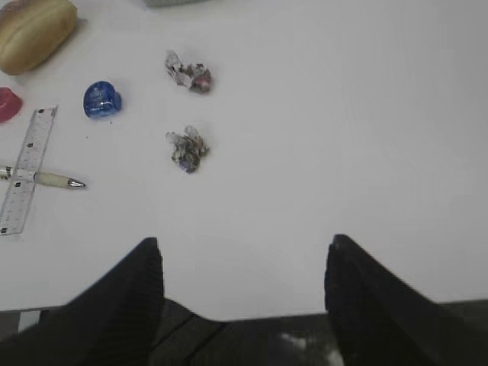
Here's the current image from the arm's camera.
Does the blue pencil sharpener at [102, 102] measure narrower than 1.6 centimetres?
A. No B. Yes
Answer: A
Hey, the place where the ruler at [16, 205] is: how would the blue pencil sharpener at [102, 102] have to move to get there, in the camera's left/right, up/down and forward/back?
A. 7.7 centimetres left; 10.9 centimetres up; 2.5 centimetres back B. 7.7 centimetres right; 10.9 centimetres up; 2.5 centimetres back C. 7.7 centimetres right; 10.9 centimetres down; 2.5 centimetres back D. 7.7 centimetres left; 10.9 centimetres down; 2.5 centimetres back
Answer: D
